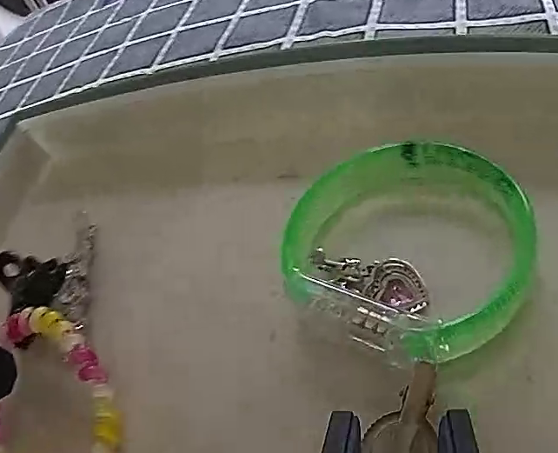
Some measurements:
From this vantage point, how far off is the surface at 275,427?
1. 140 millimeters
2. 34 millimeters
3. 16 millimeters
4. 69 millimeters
1. 140 millimeters
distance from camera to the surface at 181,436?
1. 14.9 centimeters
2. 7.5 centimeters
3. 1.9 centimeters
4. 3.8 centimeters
1. 14.9 centimeters
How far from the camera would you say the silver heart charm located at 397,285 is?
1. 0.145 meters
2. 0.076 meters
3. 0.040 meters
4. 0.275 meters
1. 0.145 meters
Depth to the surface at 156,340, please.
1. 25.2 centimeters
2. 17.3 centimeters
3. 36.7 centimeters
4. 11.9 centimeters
2. 17.3 centimeters
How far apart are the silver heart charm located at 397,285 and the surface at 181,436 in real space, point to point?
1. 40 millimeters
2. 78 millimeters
2. 78 millimeters
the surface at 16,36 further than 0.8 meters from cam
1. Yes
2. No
2. No
